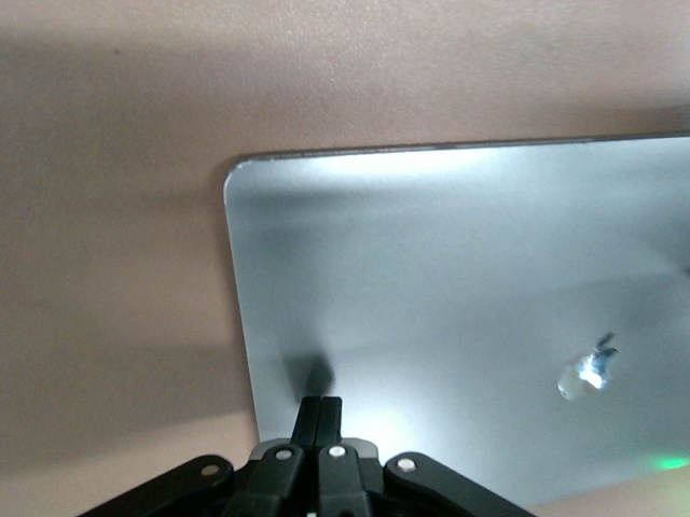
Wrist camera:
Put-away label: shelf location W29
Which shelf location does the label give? W29
What is the depth value of the lid at (453, 269)? approximately 15.7 cm
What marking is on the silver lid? A shiny apple logo
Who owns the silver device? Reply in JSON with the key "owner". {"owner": "can't tell from the photo"}
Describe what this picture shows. A black gripper is in front of a silver laptop with a shiny logo, lying on a plain beige surface.
